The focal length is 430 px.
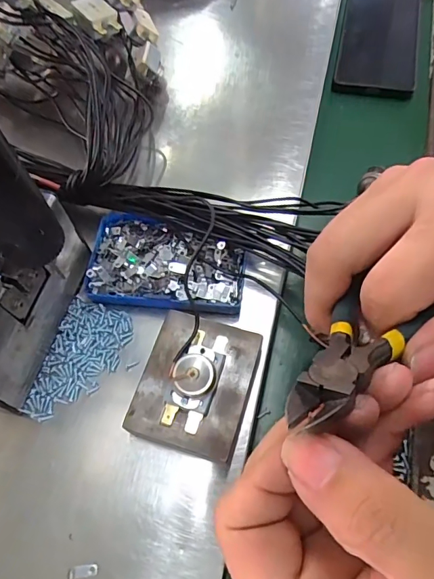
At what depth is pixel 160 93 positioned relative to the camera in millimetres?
418

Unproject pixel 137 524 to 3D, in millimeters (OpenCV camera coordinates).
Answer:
(-46, 136, 250)

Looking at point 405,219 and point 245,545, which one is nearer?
point 245,545

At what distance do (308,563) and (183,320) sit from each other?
173 mm

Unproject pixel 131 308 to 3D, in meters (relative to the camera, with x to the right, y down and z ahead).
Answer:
(-0.062, 0.013, 0.308)

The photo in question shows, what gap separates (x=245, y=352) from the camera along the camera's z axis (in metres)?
0.266

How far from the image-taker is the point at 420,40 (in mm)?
458

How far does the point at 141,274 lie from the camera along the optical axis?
309 mm

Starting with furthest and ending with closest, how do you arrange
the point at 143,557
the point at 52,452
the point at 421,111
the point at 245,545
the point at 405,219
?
the point at 421,111 > the point at 52,452 > the point at 143,557 > the point at 405,219 > the point at 245,545

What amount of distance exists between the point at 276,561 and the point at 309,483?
25 mm

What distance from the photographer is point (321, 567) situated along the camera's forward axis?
0.121 m

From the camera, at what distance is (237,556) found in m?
0.125

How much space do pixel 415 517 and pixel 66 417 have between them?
226mm

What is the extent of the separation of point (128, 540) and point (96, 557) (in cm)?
1.9

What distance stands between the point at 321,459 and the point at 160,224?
233mm

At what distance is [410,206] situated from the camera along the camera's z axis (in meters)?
0.157

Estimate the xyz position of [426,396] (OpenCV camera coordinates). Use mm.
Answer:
(65, 33, 132)

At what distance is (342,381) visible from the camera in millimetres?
130

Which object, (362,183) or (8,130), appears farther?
(8,130)

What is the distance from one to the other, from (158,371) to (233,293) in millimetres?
76

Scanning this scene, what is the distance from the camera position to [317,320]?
0.178 m

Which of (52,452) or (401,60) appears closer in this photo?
(52,452)

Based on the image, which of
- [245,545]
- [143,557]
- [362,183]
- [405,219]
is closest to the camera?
[245,545]
